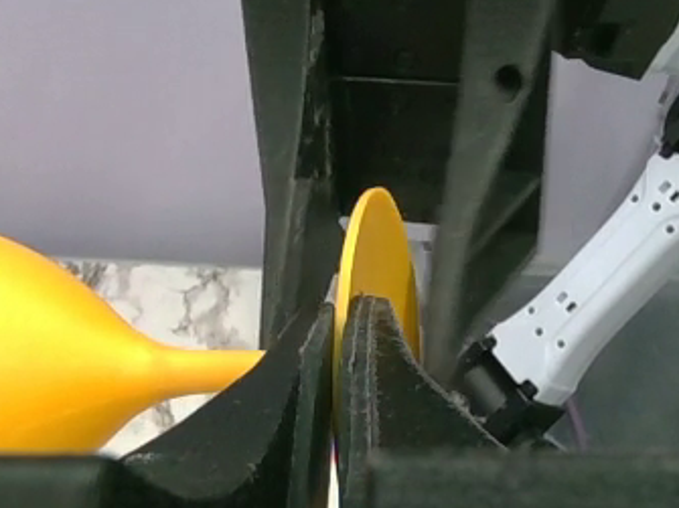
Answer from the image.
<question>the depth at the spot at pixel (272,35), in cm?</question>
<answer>20.5 cm.</answer>
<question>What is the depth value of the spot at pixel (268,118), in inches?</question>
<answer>8.1 in.</answer>
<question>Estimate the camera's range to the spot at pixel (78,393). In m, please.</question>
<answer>0.165 m.</answer>
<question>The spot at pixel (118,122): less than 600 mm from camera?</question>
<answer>No.</answer>
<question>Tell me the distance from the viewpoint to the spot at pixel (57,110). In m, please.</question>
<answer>0.721 m.</answer>
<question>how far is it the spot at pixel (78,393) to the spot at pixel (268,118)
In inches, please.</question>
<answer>3.3 in.</answer>
